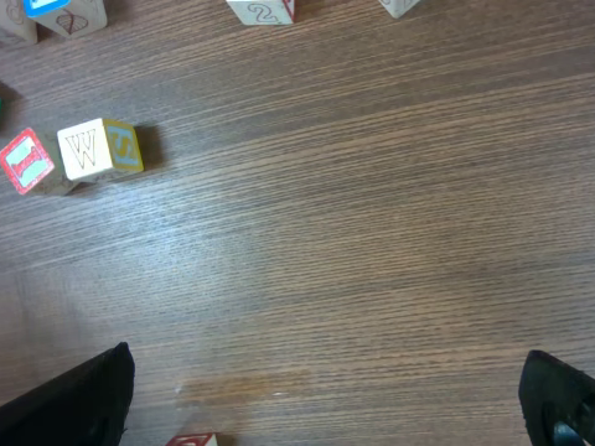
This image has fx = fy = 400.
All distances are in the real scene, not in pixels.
Question: How far is point 6,19 away from point 358,197? Answer in a sentence.
Answer: The Euclidean distance from point 6,19 to point 358,197 measures 240 mm.

Question: How much farther from the viewer is point 14,392 than point 358,197? Answer in a sentence.
Answer: In this image, point 14,392 is behind point 358,197 by roughly 62 mm.

Question: whats closer to the camera point 322,67 or point 107,296
Answer in a sentence.
Answer: Looking at point 322,67 and point 107,296, the camera sits closer to point 322,67.

